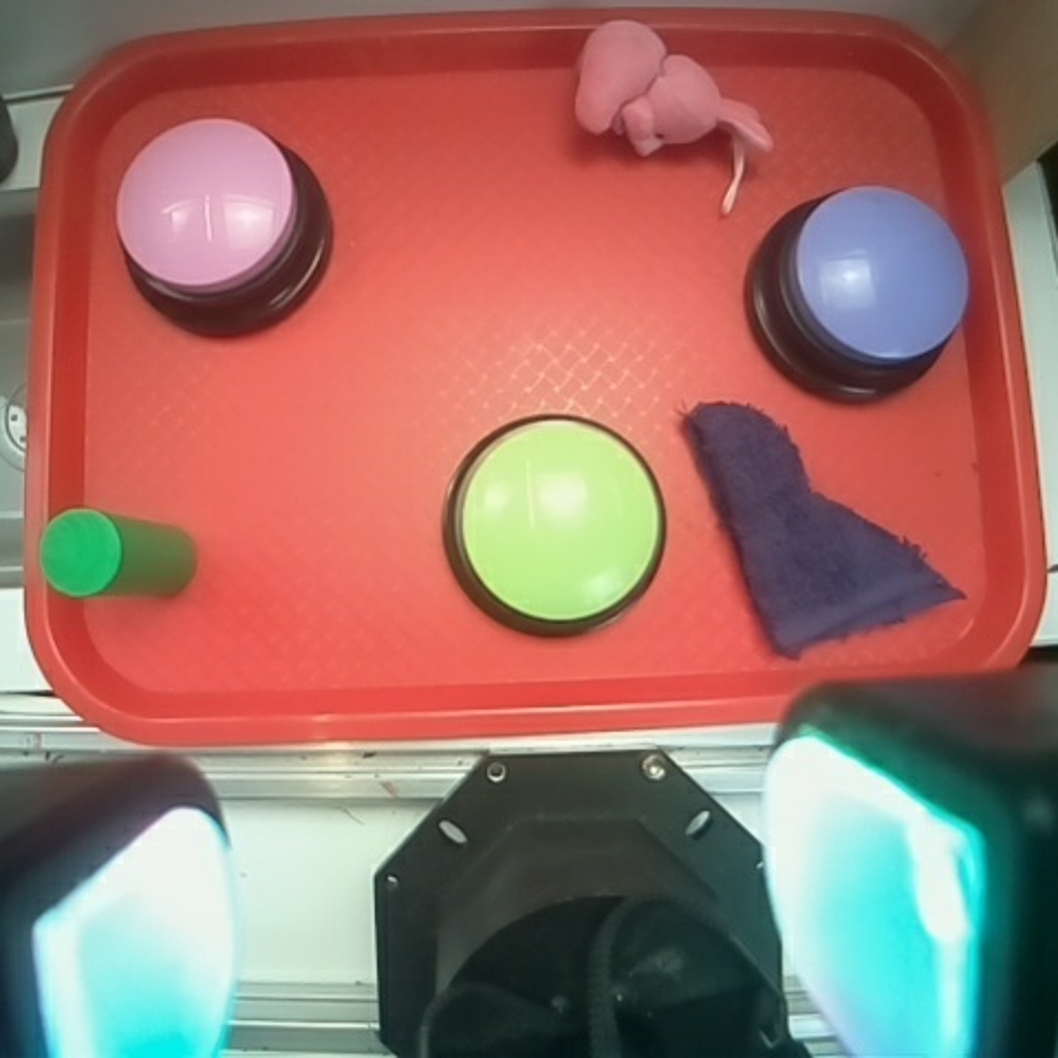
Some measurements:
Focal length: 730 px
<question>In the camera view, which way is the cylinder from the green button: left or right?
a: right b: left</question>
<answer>b</answer>
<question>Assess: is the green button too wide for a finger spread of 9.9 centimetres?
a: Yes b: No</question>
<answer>b</answer>
